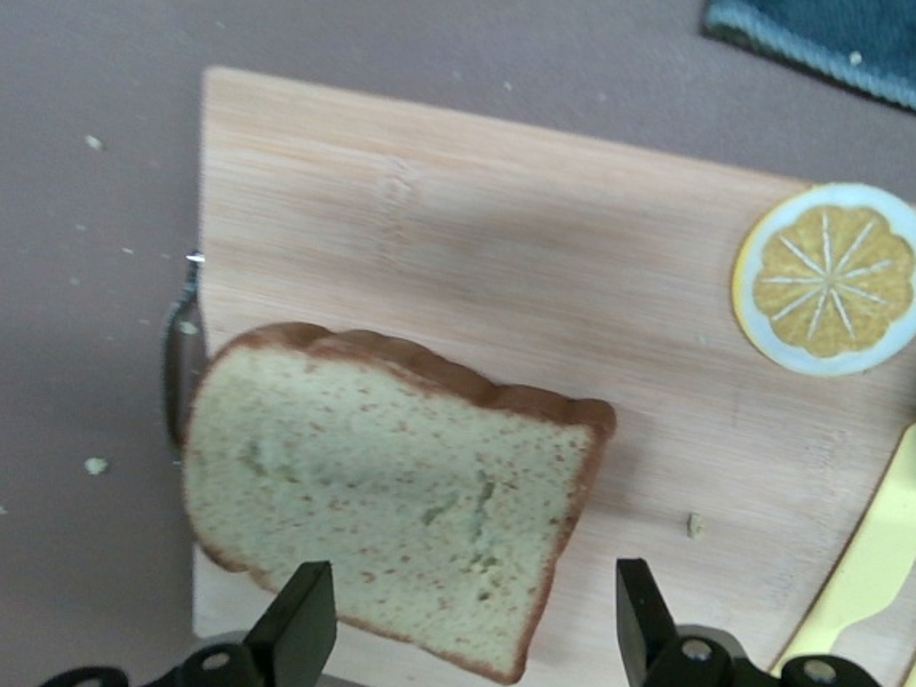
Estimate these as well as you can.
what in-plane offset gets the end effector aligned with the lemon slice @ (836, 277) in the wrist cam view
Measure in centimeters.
The offset is 10.8 cm to the right and 8.0 cm up.
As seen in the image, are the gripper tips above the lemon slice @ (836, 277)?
No.
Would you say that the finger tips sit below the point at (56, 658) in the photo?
No.
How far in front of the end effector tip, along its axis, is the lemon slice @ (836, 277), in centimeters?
That'd be 3.1 cm.
